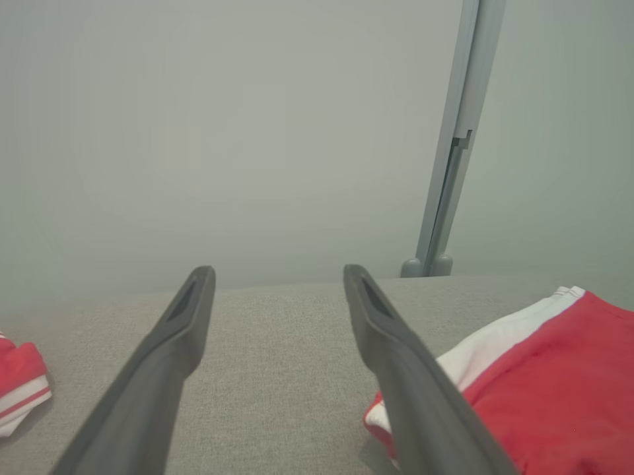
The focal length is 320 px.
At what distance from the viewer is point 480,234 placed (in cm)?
74.1

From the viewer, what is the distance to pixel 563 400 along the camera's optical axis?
0.698 feet

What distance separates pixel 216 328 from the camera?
0.994ft

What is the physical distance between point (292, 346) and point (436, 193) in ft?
1.670

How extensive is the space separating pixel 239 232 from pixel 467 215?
479 millimetres

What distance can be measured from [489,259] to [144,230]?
74.8cm

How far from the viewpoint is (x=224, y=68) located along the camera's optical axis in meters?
0.512

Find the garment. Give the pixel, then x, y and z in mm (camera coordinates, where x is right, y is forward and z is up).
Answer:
(576, 388), at (176, 223, -103)

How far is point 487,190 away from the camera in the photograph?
2.287 feet

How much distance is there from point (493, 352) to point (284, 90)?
483 millimetres

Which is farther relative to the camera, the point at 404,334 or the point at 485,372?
the point at 485,372

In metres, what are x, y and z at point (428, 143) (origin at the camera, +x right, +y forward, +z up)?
(0.206, 0.629, 0.175)

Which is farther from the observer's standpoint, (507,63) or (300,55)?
(507,63)

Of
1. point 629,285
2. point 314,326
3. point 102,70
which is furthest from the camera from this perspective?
point 102,70

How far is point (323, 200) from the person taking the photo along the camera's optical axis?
633 mm

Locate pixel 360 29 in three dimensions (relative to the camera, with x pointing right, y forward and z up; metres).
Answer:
(0.068, 0.530, 0.332)

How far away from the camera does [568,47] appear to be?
602mm

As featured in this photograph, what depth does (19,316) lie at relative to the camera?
32.4 centimetres
